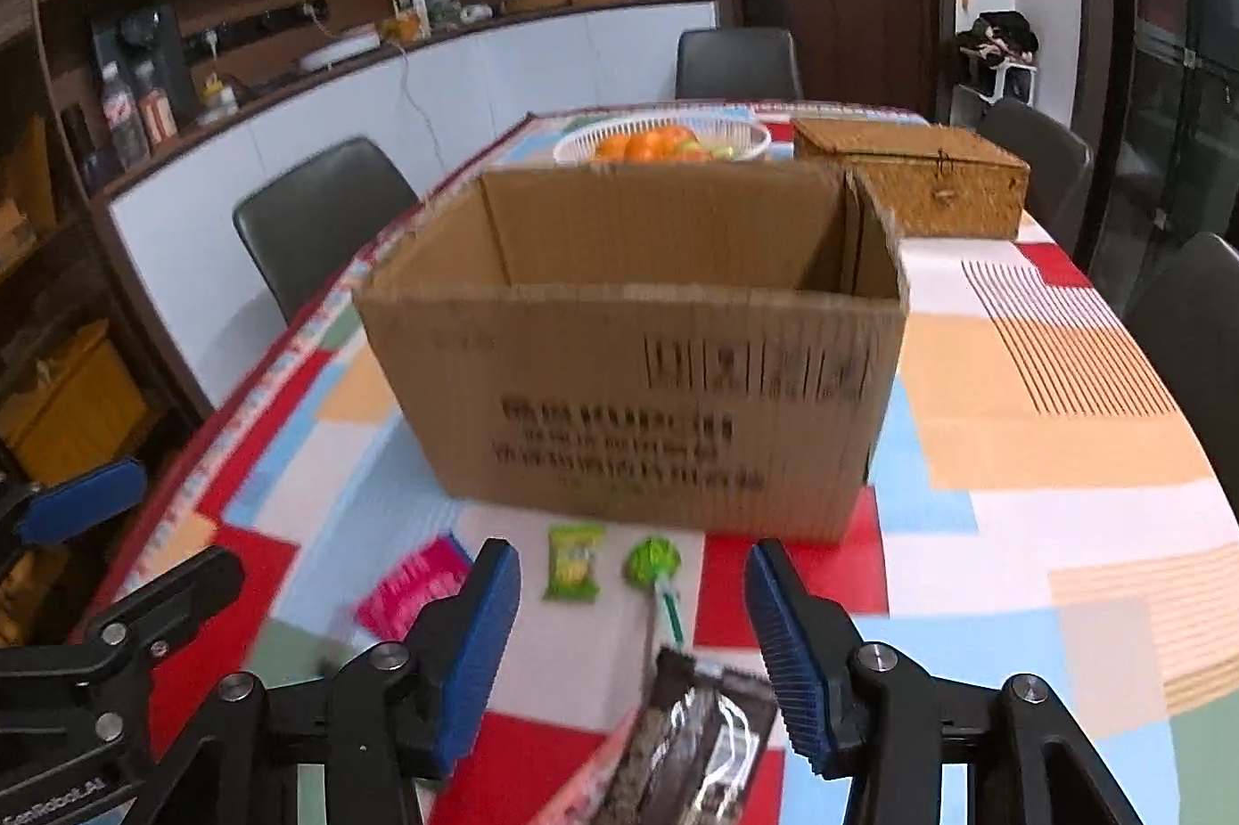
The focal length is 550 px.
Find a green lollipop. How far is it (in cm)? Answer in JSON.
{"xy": [655, 566], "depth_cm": 25.3}
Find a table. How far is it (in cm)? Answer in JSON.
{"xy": [1070, 432], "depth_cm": 29.6}
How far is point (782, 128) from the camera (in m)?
0.86
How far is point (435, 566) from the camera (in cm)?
25.9
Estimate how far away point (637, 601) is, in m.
0.26
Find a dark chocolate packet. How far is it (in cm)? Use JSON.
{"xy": [677, 780], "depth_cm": 17.6}
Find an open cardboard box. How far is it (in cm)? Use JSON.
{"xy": [642, 361], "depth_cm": 20.5}
